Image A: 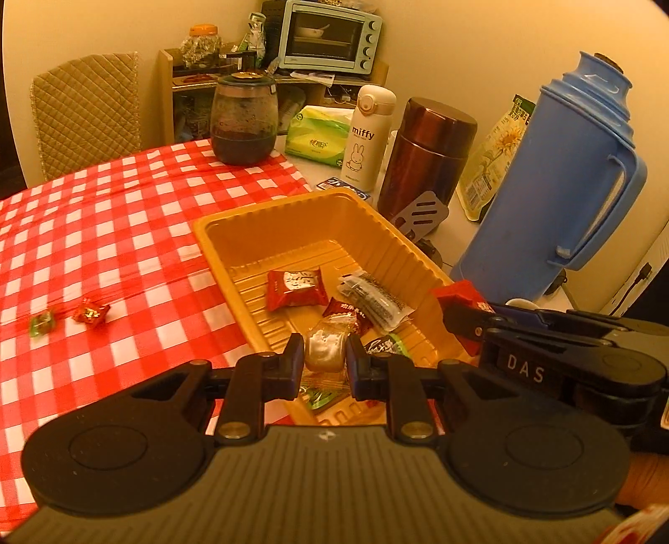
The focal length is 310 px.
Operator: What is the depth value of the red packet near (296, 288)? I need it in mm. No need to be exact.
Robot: That's 320 millimeters.
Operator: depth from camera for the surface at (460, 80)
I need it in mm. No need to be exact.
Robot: It's 874 millimeters away.
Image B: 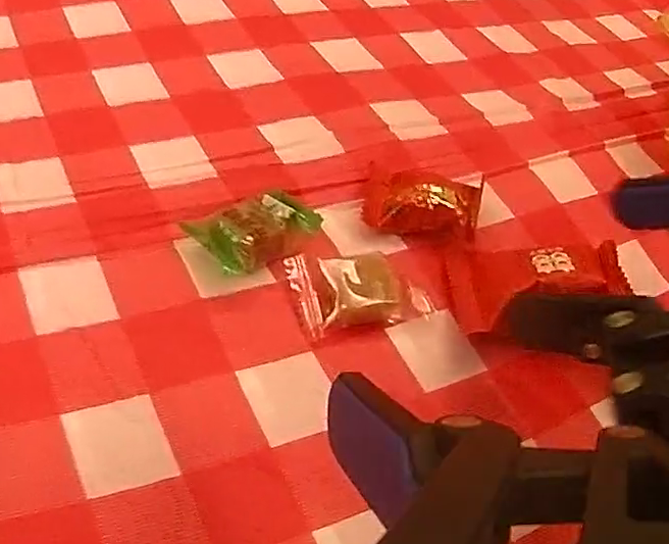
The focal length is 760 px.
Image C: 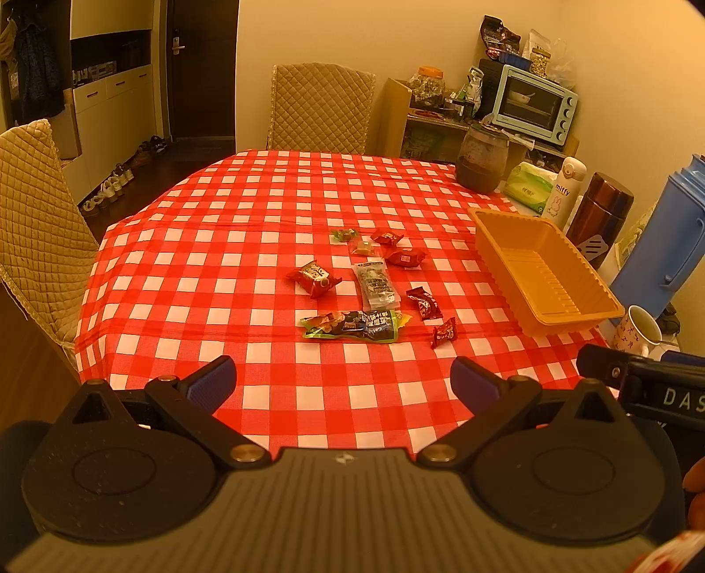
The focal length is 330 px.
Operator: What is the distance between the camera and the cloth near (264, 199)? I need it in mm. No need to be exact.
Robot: 608 millimeters or so.
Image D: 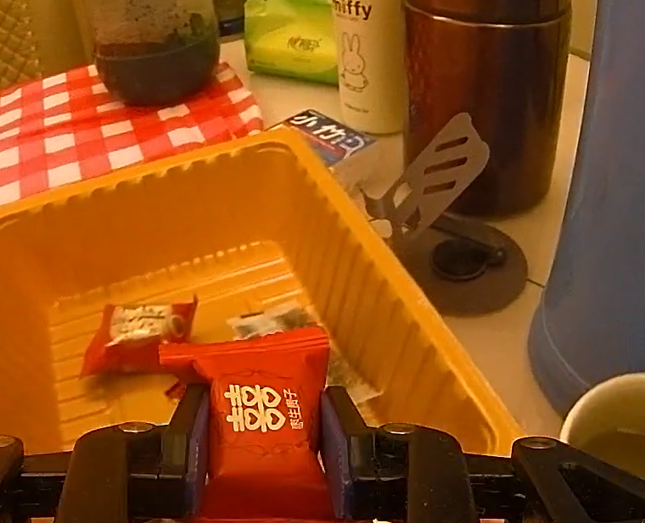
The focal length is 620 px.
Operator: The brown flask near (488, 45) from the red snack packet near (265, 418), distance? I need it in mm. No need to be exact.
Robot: The distance is about 296 millimeters.
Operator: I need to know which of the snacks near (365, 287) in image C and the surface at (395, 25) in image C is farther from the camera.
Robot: The surface at (395, 25) in image C.
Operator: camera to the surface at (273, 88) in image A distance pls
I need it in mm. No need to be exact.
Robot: The surface at (273, 88) in image A sits about 480 millimeters away.
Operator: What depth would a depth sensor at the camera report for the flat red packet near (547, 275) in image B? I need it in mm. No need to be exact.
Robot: 255 millimeters, roughly.
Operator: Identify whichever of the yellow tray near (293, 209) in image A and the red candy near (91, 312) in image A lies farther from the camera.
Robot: I think the yellow tray.
